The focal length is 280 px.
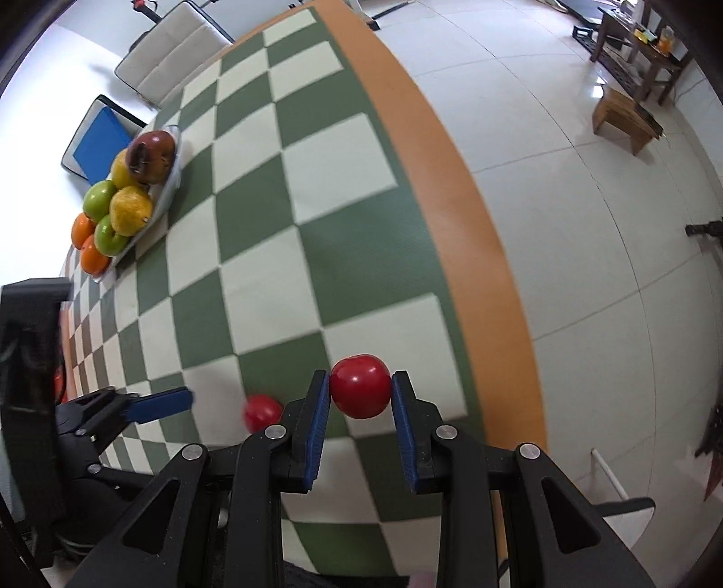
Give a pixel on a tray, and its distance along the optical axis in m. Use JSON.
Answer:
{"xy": [170, 181], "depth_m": 0.217}

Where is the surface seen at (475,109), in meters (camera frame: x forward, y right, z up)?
(0.725, 0.402, 0.686)

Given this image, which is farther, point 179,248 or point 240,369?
point 179,248

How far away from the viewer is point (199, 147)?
243 mm

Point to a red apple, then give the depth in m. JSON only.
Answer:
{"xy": [361, 386], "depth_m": 0.114}

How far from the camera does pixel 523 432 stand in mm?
137

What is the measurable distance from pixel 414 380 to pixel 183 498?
138mm

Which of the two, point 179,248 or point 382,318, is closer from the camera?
point 382,318

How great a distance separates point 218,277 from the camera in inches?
8.41

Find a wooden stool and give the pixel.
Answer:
[625,118]

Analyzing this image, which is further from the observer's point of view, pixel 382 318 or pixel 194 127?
pixel 194 127

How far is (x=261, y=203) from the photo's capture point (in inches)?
8.03

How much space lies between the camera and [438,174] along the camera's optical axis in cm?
16.1

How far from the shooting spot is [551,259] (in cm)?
63.6

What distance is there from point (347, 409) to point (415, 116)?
0.20 meters

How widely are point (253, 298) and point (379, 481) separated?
0.16 m

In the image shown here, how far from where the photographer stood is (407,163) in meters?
0.17

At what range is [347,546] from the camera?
0.17 meters

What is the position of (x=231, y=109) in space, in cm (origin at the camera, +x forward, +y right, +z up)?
(23.3, -14.5, 22.5)

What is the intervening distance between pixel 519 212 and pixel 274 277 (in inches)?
29.09
